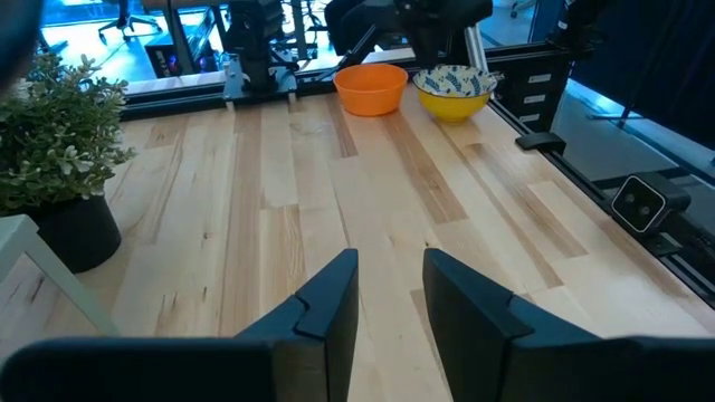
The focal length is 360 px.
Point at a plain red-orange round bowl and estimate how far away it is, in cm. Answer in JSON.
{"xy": [355, 78], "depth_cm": 62.8}
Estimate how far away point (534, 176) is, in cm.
43.5
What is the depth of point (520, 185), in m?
0.42
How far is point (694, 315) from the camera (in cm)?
28.6
